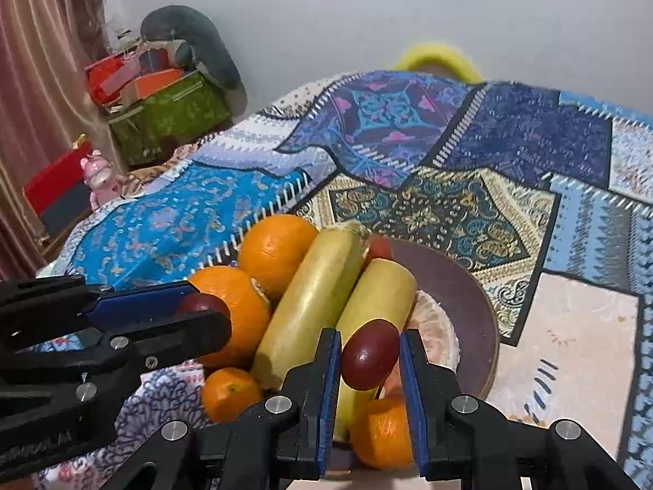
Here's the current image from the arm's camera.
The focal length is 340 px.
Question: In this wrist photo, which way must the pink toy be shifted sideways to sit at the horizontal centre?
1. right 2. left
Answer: 1

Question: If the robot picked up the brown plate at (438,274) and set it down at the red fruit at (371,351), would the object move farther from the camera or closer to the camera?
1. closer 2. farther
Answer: 1

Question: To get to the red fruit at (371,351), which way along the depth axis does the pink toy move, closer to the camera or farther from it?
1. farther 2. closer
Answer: 2

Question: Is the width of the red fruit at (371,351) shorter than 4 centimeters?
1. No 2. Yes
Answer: 2

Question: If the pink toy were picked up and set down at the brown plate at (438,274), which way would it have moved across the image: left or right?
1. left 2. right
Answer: 2

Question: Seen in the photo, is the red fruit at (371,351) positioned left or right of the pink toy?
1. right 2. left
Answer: 1

